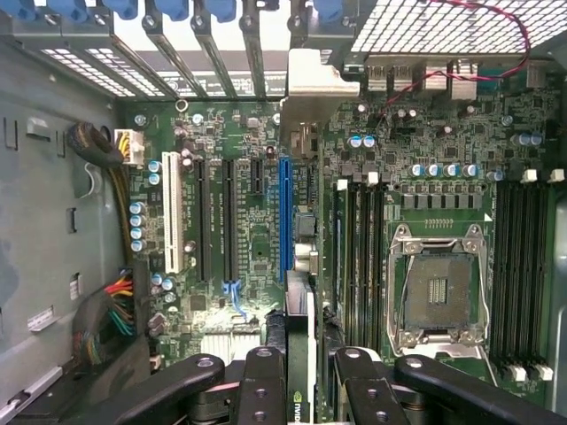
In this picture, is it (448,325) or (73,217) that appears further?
(448,325)

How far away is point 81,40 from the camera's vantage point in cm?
14.8

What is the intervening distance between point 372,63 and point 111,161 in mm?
177

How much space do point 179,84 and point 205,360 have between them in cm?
17.8

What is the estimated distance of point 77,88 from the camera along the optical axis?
0.201 metres

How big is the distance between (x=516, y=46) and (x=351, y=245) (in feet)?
0.532

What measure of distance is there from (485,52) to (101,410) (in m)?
0.264

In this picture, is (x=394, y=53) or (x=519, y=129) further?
(x=519, y=129)

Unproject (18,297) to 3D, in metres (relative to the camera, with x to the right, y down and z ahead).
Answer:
(-0.121, 0.037, 0.157)

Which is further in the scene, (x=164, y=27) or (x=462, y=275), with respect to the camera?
(x=462, y=275)

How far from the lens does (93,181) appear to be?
0.206 meters

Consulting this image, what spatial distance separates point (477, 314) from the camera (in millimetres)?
267

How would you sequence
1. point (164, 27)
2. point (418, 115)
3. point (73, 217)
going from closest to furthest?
point (164, 27)
point (73, 217)
point (418, 115)

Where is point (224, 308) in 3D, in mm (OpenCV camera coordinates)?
(-44, 70, 263)

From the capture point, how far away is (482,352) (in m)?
0.256

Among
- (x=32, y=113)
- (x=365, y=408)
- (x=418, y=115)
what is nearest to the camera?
(x=365, y=408)

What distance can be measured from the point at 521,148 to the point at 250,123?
20.4 cm

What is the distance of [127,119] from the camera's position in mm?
251

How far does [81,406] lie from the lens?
6.44 inches

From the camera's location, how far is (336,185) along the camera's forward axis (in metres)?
0.258

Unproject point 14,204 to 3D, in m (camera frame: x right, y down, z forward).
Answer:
(-0.121, -0.005, 0.156)

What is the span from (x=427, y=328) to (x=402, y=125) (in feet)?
0.510

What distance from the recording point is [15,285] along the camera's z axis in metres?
0.156
